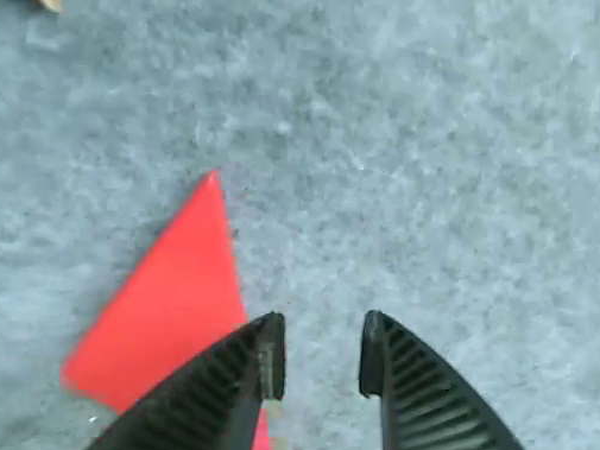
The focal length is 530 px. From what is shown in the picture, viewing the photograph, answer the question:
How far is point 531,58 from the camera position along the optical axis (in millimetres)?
128

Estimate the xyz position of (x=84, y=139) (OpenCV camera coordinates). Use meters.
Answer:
(-0.050, -0.020, 0.127)

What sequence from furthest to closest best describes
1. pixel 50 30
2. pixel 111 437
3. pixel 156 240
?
pixel 156 240 > pixel 50 30 > pixel 111 437

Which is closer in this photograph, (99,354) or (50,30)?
(50,30)

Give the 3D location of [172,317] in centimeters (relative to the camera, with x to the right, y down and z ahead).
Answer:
(-3.4, 2.5, 14.3)

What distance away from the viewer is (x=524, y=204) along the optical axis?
0.141m

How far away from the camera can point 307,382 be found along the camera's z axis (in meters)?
0.159

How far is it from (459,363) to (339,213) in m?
0.063

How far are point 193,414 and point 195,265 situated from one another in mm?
53

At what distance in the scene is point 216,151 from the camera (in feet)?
0.428

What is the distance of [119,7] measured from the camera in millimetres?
117

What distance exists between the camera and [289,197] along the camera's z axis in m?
0.136

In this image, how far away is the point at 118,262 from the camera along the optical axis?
0.139 meters

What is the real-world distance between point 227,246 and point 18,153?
0.052 m

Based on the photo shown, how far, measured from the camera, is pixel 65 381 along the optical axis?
14.7 centimetres

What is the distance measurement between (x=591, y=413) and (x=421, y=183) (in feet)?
0.331
